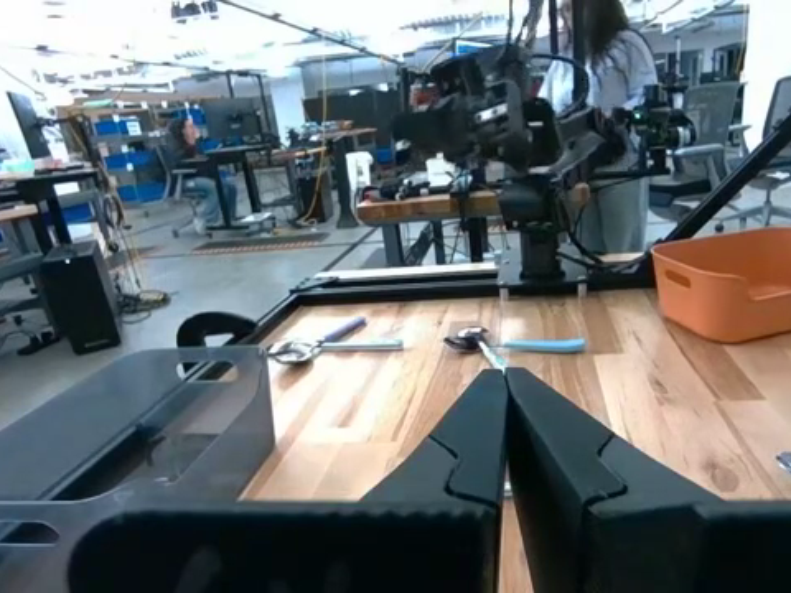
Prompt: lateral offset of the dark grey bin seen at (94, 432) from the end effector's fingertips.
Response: 30 cm to the left

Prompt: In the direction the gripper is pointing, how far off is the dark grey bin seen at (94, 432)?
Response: 26 cm

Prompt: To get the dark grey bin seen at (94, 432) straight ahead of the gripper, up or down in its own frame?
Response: down

